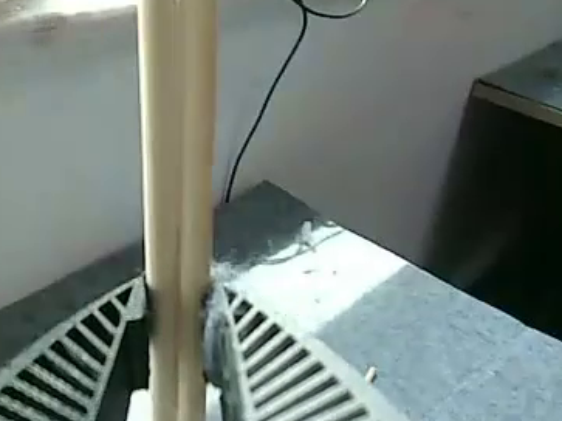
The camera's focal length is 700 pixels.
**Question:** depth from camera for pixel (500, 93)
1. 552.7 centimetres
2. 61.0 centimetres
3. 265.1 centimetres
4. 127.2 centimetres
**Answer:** 4

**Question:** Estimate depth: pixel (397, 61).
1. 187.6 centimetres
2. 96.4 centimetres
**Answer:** 2

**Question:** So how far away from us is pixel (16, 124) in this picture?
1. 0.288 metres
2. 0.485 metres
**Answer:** 2

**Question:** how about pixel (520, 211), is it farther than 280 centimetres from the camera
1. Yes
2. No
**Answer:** 2

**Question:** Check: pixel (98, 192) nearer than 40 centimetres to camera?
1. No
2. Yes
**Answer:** 1

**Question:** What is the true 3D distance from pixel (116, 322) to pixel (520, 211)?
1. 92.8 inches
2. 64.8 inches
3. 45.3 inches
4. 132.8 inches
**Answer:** 2

